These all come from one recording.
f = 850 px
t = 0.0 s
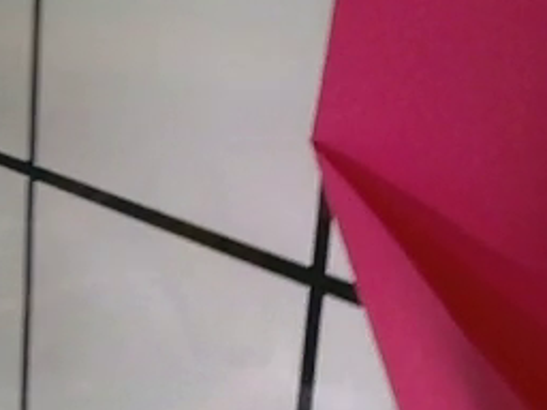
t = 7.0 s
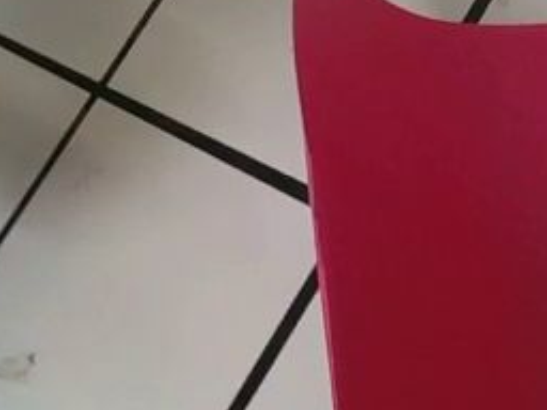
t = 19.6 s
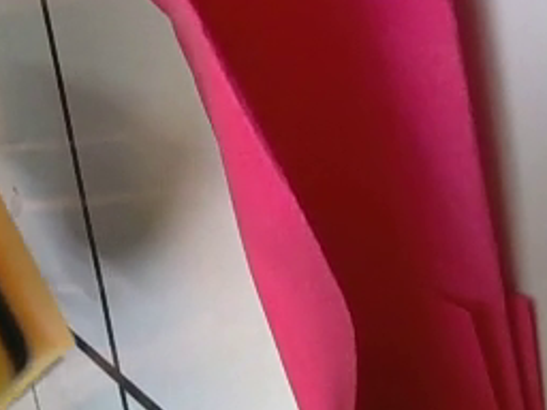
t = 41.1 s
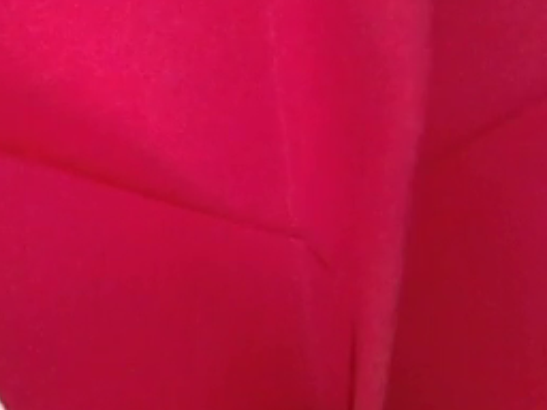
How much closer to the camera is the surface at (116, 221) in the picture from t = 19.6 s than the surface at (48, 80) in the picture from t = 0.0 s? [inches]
2 inches.
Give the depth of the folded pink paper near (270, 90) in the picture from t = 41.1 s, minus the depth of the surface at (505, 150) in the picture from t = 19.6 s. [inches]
1 inch.
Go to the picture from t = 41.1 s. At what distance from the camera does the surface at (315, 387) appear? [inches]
Approximately 4 inches.
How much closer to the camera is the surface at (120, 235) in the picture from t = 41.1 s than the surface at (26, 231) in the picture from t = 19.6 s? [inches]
5 inches.
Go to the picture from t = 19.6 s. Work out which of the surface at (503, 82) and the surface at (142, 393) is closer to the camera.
The surface at (503, 82).
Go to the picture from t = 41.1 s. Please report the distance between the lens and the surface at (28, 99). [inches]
Approximately 4 inches.
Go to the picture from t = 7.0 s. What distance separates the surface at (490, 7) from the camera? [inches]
Approximately 7 inches.
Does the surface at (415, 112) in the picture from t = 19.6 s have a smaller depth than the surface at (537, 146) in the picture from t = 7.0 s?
Yes.
